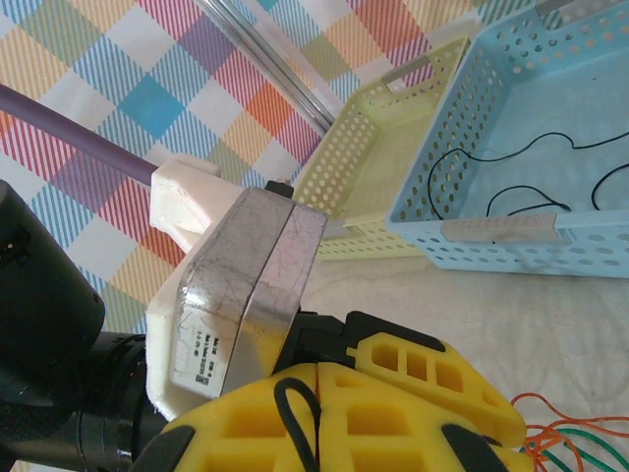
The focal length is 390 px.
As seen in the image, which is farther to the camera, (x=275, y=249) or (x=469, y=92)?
(x=469, y=92)

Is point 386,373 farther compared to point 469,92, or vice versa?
point 469,92

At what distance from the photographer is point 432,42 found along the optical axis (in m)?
0.590

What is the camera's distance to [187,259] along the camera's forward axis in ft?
0.268

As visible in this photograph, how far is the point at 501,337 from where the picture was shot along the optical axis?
11.68 inches

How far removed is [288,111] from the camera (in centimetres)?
87.1

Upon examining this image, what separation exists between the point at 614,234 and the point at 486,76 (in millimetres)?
291

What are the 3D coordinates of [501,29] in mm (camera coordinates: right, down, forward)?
(214, -231, 426)

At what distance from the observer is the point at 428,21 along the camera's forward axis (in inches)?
22.19

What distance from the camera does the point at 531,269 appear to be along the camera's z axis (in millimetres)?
302

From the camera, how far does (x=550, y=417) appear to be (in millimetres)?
243

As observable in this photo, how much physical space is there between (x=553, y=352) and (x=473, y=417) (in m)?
0.181

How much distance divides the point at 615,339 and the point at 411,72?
0.425 meters

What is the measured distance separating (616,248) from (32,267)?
297 mm

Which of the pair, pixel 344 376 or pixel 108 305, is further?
pixel 108 305

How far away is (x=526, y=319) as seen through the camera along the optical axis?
11.50 inches

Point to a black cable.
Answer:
(527, 187)

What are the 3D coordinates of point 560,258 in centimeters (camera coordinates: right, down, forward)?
(17.6, 1.5, 26.9)
